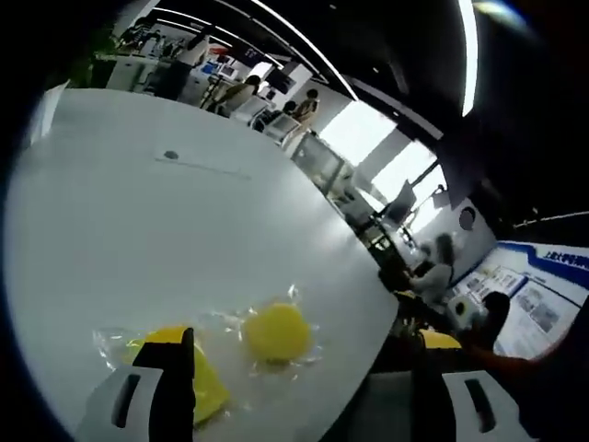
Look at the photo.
[request] How far is the spot at [167, 309] from where the picture was taken, in centimeters? Tell me briefly.
[reply] Roughly 16.8cm from the viewpoint.
[request] Please give distance of the spot at [209, 143] from the spot at [183, 161]. I need it in centimeters. Tell me briefly.
[reply] My estimate is 19.0cm.
[request] quick q: the spot at [237, 244] under 40cm from the cam? Answer yes or no.
[reply] Yes.
[request] How far away does the spot at [226, 169] sit from the point where this was shot, in centimeters? Tell me briefly.
[reply] I'd say 46.5cm.
[request] Could you figure out which of the spot at [317, 179] and the spot at [183, 161] is farther away? Tell me briefly.
[reply] That would be the spot at [317, 179].
